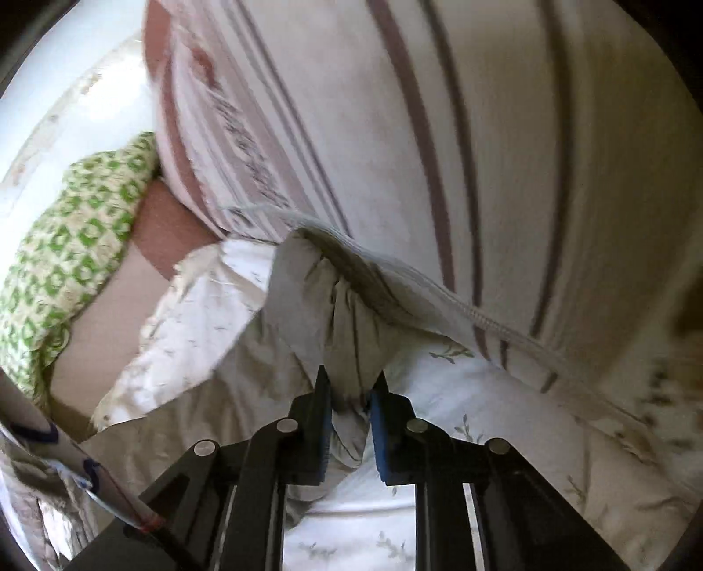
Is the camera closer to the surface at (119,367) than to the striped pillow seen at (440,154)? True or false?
false
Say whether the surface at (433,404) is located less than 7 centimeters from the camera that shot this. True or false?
false
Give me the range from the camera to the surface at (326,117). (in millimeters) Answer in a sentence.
Along the camera's viewing axis, the surface at (326,117) is 82 millimeters out.
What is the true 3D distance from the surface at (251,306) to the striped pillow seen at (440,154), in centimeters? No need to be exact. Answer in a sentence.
The real-world distance between the surface at (251,306) and the striped pillow seen at (440,154) is approximately 28 centimeters.
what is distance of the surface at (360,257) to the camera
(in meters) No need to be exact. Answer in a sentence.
The surface at (360,257) has a depth from the camera of 0.14 meters.
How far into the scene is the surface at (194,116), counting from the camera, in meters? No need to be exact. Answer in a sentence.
Relative to the camera, the surface at (194,116) sits at a depth of 0.20 meters.
